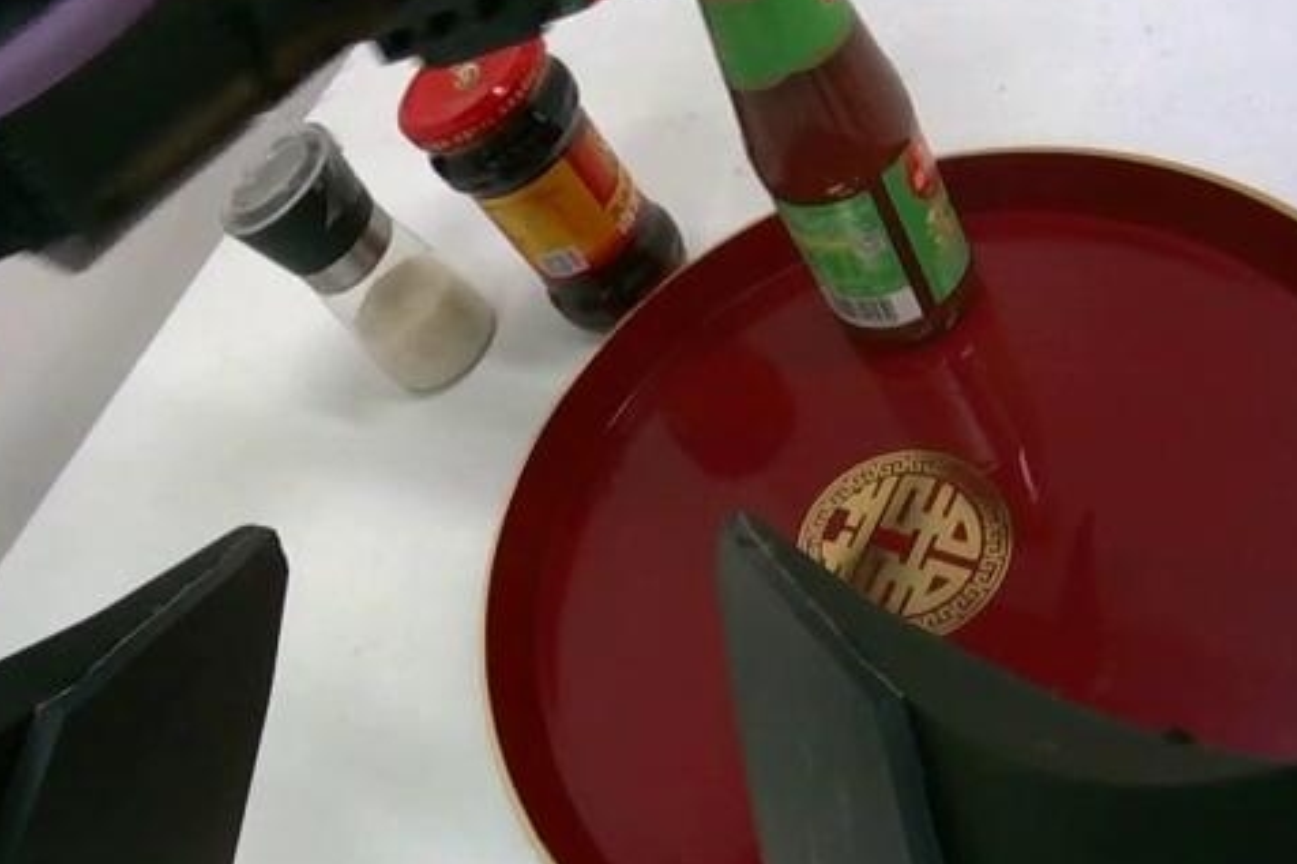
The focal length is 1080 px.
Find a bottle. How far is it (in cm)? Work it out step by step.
Pixel: (835, 137)
Endpoints: (753, 167), (906, 90)
Apparent size = √((906 − 753)² + (167 − 90)²) = 171 px
Real size ≈ 5.1 cm
Distance from the camera = focal length × real size / apparent size = 1080 × 5.1 / 171 = 32.2 cm
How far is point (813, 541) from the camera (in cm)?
36.9
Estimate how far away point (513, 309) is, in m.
0.540
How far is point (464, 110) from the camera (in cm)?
39.8
